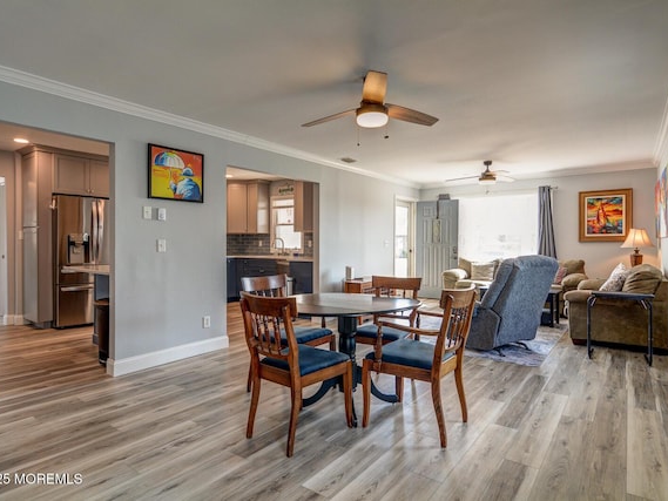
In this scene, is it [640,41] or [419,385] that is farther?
[419,385]

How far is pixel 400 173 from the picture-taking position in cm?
718

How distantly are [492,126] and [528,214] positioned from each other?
3.89m

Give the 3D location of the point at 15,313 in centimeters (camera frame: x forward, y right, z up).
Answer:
(589, -445, -89)

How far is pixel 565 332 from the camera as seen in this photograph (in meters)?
5.27

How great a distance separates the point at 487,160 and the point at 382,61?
374cm

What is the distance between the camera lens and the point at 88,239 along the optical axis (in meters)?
5.76

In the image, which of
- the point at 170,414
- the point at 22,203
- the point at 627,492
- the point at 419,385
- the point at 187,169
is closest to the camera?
the point at 627,492

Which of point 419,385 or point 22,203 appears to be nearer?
point 419,385

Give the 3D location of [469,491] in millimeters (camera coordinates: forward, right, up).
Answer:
(1909, 629, -1119)

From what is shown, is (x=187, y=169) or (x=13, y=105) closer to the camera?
(x=13, y=105)

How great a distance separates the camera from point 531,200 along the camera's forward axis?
7551mm

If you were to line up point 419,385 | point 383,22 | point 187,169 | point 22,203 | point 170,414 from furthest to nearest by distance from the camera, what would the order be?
point 22,203, point 187,169, point 419,385, point 170,414, point 383,22

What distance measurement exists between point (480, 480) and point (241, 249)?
7435 mm

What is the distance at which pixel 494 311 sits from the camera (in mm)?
4215

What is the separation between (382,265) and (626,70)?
4865mm

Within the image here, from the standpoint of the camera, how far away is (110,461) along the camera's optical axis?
2.22 m

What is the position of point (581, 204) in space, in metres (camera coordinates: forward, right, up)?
(6.87, 4.18, 0.77)

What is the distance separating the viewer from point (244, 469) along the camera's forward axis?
2124 millimetres

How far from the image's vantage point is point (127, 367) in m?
3.73

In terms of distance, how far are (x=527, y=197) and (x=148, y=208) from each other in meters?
6.51

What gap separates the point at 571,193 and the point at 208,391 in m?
6.63

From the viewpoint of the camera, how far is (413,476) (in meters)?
2.03
